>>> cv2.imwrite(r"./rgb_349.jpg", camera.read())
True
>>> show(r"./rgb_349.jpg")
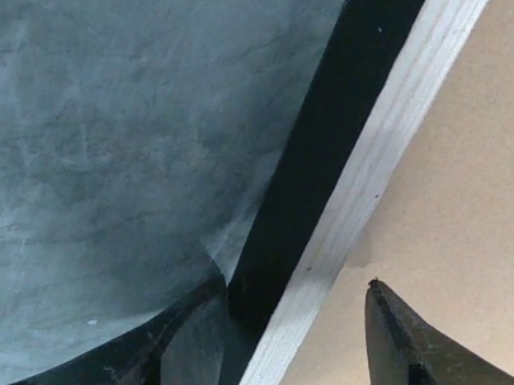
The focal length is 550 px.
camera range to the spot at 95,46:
3.8 inches
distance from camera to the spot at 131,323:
5.7 inches
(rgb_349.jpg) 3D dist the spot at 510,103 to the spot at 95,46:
4.3 inches
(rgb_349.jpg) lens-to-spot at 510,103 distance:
5.8 inches
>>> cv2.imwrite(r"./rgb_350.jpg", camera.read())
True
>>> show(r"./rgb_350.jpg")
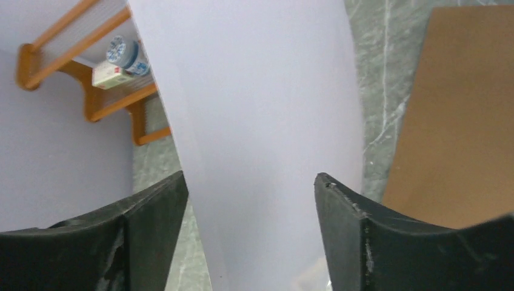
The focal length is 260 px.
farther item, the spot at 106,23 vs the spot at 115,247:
The spot at 106,23
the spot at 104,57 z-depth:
24.3 inches
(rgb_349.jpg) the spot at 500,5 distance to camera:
4.9 inches
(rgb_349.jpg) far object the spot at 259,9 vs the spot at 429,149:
The spot at 429,149
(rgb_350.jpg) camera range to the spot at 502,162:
15.1 inches
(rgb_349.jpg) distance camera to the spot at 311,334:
6.9 inches
